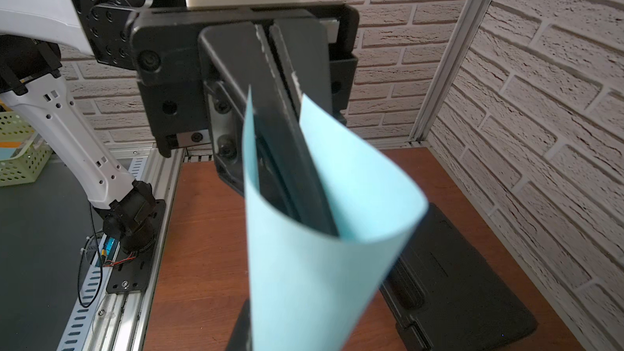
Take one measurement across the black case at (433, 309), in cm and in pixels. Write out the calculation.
Physical span ≈ 19.2 cm
Edge pixels: (401, 337), (487, 263)
Apparent span = √((487 − 401)² + (337 − 263)²) = 113 px
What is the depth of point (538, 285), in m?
0.50
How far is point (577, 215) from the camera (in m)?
0.45
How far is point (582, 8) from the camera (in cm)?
42.9
